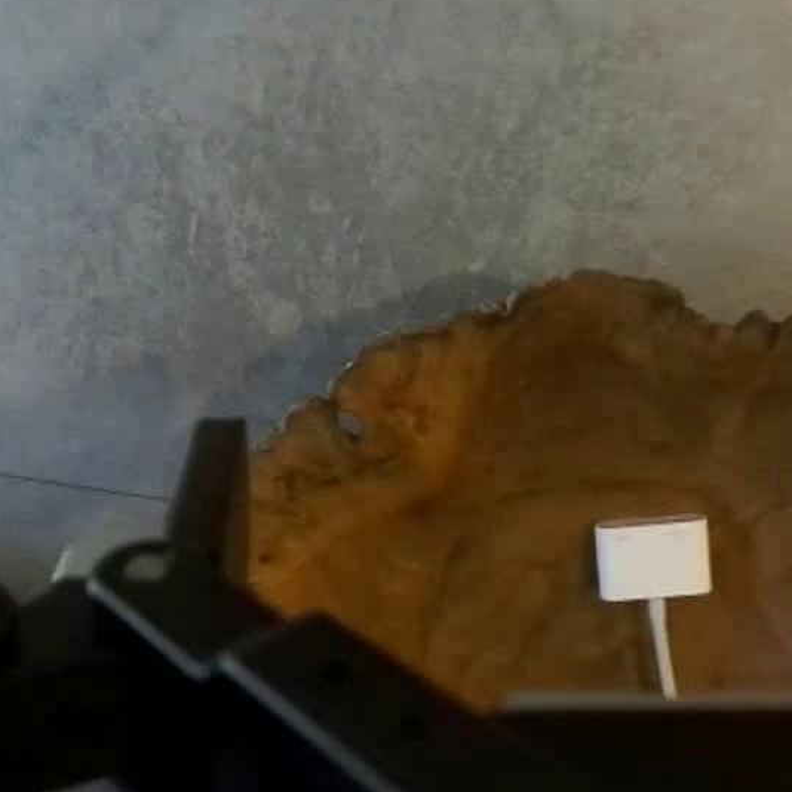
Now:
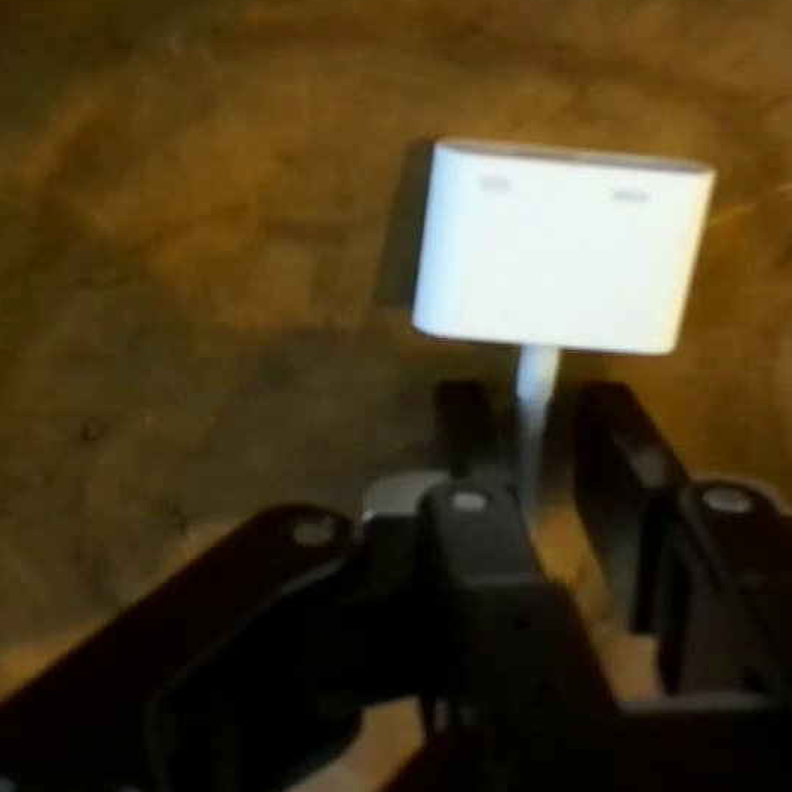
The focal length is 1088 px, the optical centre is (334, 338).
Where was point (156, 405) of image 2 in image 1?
[493, 648]
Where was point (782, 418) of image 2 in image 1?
[765, 614]
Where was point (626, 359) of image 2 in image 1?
[694, 596]
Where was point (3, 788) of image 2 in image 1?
on the gripper
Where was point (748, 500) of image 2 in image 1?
on the gripper
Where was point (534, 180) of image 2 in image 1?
[633, 532]
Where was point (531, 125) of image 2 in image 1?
[628, 510]
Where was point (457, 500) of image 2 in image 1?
on the gripper
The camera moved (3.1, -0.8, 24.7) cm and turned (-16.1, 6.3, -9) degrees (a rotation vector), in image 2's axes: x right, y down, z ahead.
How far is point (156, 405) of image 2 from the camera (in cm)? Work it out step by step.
Same point in image 1: (493, 648)
Lens distortion: small
Corrected for the turn = (493, 648) rotated by (16.1, -6.3, 9) degrees = (344, 345)
Shift in x = 344 - 156 = 188 px
Pixels from centre = 344 - 334 = 10 px
Depth = (focal length * move right - pixels from centre * move ahead) / shift = (1088 * 3.1 - 10 * 24.7) / 188 = (3372.8 - 247) / 188 = 3125.8 / 188 = 16.6 cm
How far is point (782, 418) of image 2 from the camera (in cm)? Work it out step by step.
Same point in image 1: (765, 614)
Lens distortion: small
Corrected for the turn = (765, 614) rotated by (16.1, -6.3, 9) degrees = (597, 350)
Shift in x = 597 - 782 = -185 px
Pixels from centre = 597 - 334 = 263 px
Depth = (focal length * move right - pixels from centre * move ahead) / shift = (1088 * 3.1 - 263 * 24.7) / (-185) = (3372.8 - 6496.1) / (-185) = -3123.3 / (-185) = 16.9 cm
